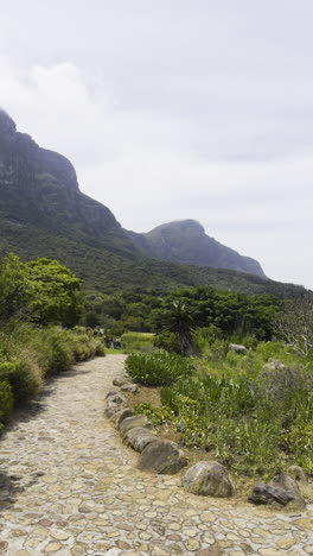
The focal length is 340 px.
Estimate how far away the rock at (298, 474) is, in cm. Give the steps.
Edges: (292, 465), (304, 481)
Physical size ~ 28.9 cm
Size in the image = sqrt((304 - 292)**2 + (481 - 465)**2) = 20 px
Distance from the camera = focal length * physical size / size in the image = 340 * 28.9 / 20 = 491.3 cm
